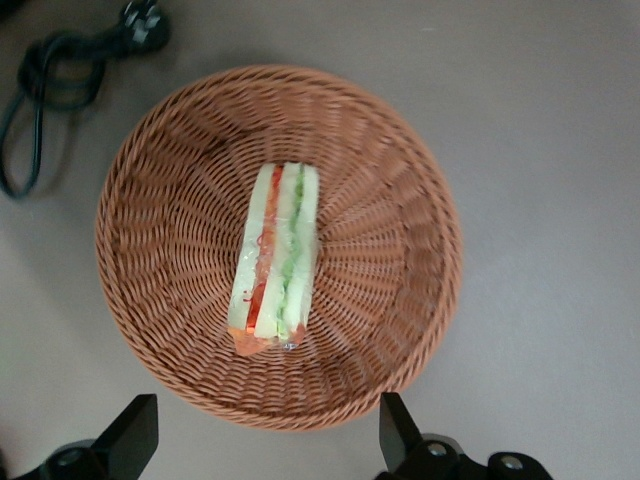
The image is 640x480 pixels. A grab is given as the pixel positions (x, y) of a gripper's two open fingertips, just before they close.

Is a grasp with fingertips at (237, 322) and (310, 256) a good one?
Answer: No

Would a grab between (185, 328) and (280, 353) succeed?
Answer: No

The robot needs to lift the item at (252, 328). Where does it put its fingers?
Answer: [[223, 285], [319, 283]]

